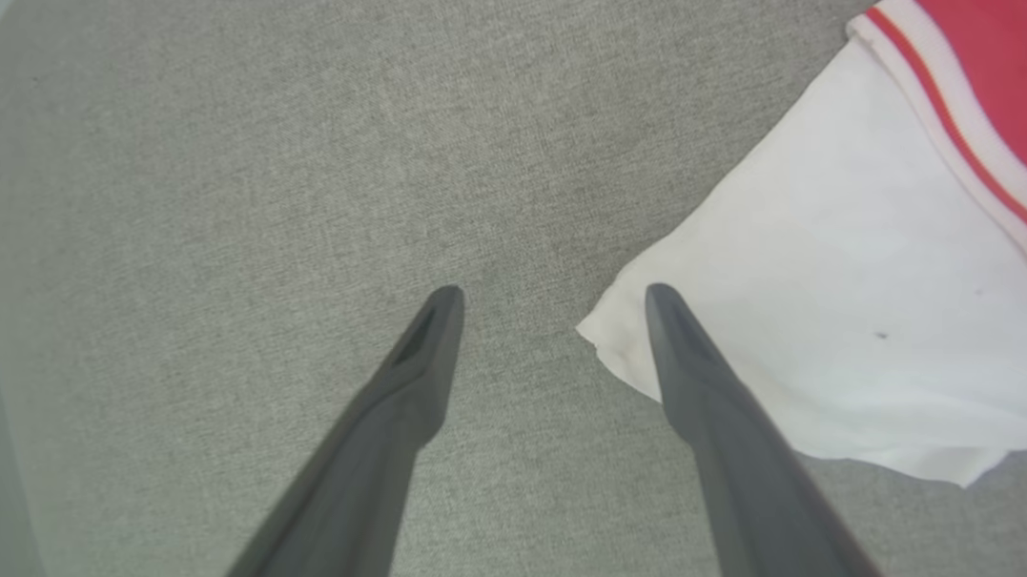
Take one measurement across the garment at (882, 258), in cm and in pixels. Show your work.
Real size ≈ 14.0 cm
Edges: (882, 2), (882, 464)
Size in the image = 464 − 2 = 462 px
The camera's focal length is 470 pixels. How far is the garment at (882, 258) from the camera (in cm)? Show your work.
Depth = focal length × real size ÷ size in the image = 470 × 14.0 ÷ 462 = 14.2 cm
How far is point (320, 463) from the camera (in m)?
0.064
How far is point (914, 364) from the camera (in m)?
0.129
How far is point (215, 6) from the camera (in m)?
0.182
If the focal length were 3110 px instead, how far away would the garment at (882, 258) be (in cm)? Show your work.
Depth = focal length × real size ÷ size in the image = 3110 × 14.0 ÷ 462 = 94.2 cm
